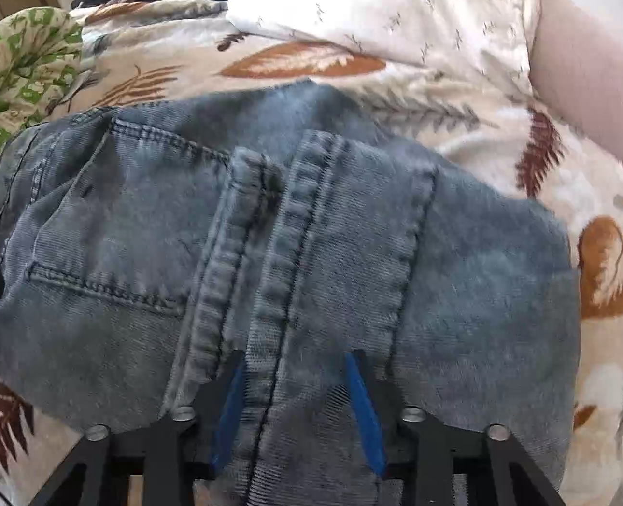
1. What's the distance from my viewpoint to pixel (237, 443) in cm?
About 8.7 cm.
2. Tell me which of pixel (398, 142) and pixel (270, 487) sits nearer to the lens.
Pixel (270, 487).
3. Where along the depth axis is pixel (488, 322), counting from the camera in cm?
About 10.6 cm.
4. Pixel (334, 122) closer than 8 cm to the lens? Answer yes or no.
No.
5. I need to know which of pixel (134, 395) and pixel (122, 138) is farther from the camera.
Pixel (122, 138).
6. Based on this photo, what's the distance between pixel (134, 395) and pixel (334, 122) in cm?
About 17.0 cm.
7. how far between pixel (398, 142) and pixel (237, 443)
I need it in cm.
About 17.3 cm.
